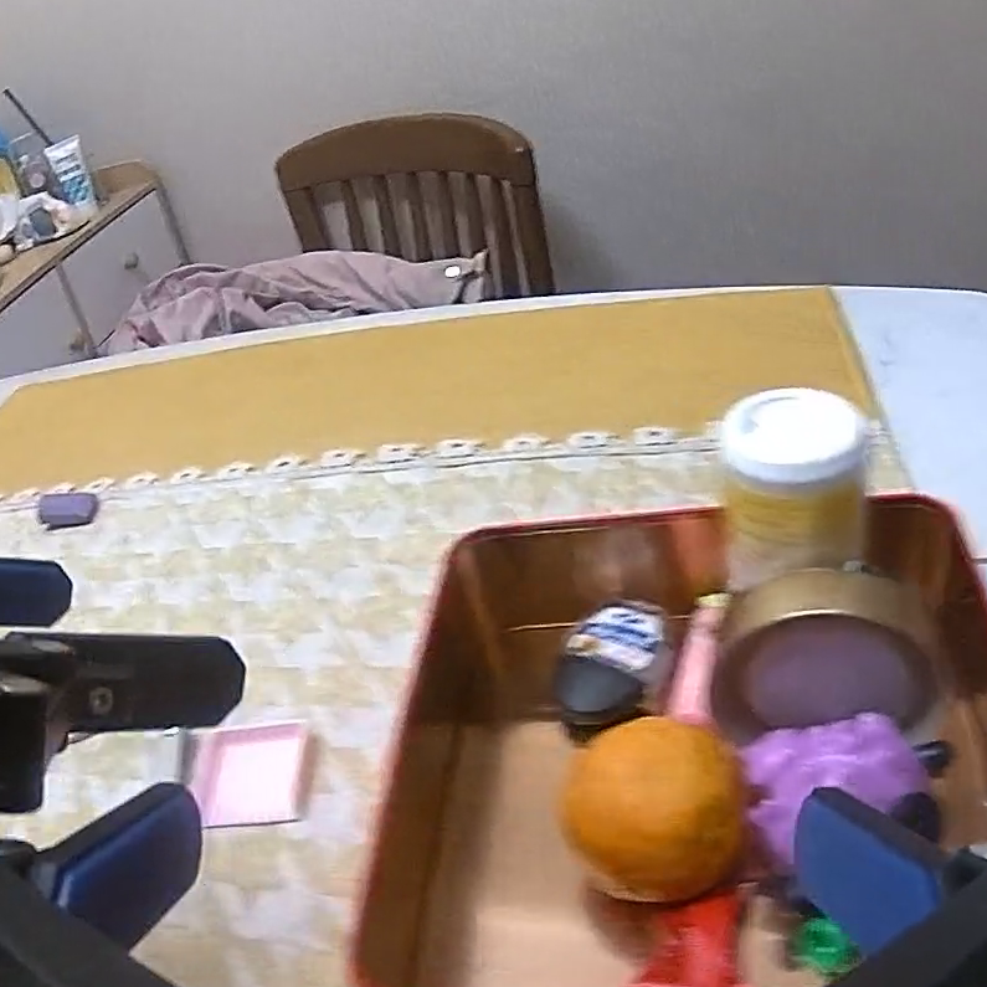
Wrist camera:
[request] Please work out how wide the orange is.
[reply] 5.1 centimeters
